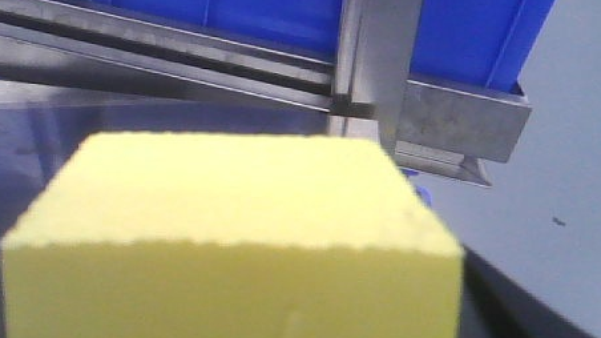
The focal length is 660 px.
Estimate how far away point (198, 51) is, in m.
0.655
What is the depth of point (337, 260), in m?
0.074
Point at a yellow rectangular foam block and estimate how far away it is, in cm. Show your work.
Location: (220, 293)
Edges: (5, 292), (459, 292)
Size in the image = 459 - 5 = 454 px
True size ~ 5.2 cm
Distance from the camera = focal length * true size / size in the image = 660 * 5.2 / 454 = 7.6 cm
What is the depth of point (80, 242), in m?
0.074
